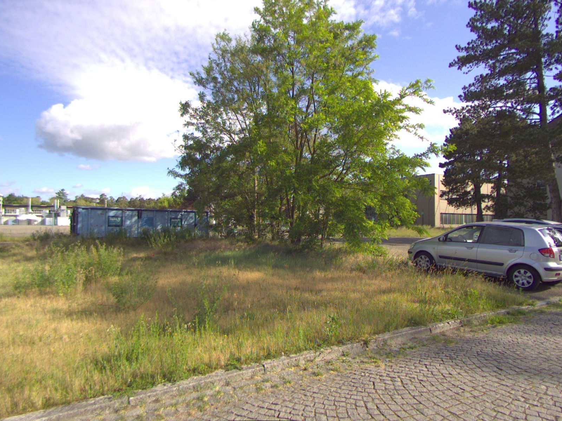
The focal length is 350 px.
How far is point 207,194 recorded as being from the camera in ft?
47.8

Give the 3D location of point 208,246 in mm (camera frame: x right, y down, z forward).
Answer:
(-2814, 1329, 13195)

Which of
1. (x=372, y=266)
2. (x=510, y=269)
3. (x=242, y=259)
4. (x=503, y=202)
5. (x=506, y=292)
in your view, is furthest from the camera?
(x=503, y=202)

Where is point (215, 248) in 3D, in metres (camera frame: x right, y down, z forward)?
(-2.35, 1.30, 12.28)

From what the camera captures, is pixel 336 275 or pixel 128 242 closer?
pixel 336 275

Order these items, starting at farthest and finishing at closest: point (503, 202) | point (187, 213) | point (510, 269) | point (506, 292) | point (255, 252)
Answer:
point (503, 202)
point (187, 213)
point (255, 252)
point (510, 269)
point (506, 292)

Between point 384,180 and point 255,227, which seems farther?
point 255,227

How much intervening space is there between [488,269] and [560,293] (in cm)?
140

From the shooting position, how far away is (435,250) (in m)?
9.92

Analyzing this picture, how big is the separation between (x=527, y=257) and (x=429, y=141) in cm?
519

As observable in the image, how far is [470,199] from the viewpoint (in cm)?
4861

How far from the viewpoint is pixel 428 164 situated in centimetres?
931

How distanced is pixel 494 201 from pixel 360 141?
44.4m

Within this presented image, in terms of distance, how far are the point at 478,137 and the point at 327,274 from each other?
19.5 m

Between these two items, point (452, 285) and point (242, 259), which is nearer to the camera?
point (452, 285)

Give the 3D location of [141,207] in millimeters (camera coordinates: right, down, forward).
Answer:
(-6994, -127, 16954)

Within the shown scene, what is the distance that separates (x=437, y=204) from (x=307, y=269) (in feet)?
204

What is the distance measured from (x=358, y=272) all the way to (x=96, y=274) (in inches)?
250

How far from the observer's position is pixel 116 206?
16.3 meters

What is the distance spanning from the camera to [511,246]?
8418 mm

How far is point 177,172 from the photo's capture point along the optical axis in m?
16.9

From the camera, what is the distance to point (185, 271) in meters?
8.83

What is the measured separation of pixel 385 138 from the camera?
11.3 metres
